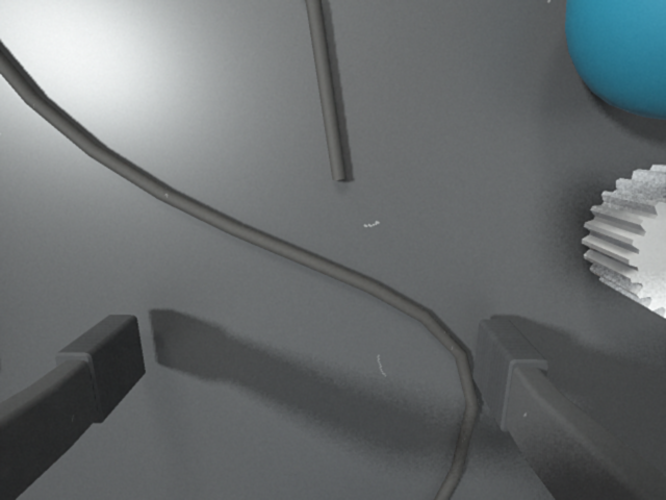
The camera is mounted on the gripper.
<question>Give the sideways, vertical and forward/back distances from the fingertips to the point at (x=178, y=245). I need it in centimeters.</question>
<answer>left: 3.5 centimetres, then up: 2.6 centimetres, then forward: 0.8 centimetres</answer>
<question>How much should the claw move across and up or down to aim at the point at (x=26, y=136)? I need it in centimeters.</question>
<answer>left: 7.2 centimetres, then up: 5.4 centimetres</answer>
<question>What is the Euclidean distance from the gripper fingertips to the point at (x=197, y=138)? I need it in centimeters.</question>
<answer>6.1 centimetres</answer>
